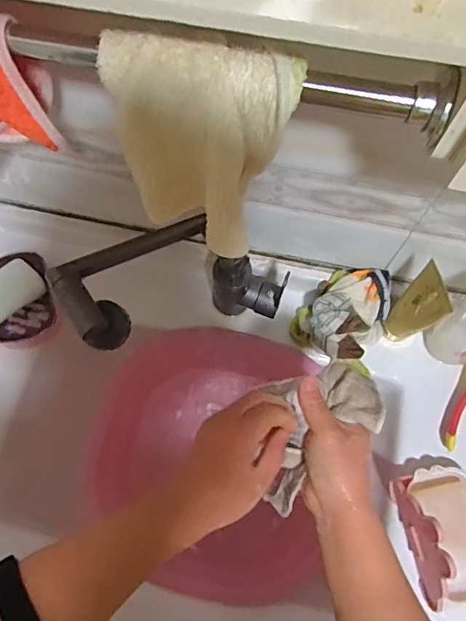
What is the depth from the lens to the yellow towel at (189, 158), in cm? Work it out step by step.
Opposite edges: (218, 43), (218, 256)
Physical span across the line of sight ≈ 14.8 cm
Span in pixels = 256 - 43 = 213 px
Focal length ≈ 490 px
Distance = focal length * physical span / span in pixels = 490 * 14.8 / 213 = 34.0 cm
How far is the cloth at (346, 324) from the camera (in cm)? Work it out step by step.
Opposite edges: (369, 268), (330, 359)
Physical span across the line of sight ≈ 13.3 cm
Span in pixels = sqrt((369 - 330)^2 + (359 - 268)^2) = 99 px
Distance = focal length * physical span / span in pixels = 490 * 13.3 / 99 = 65.8 cm
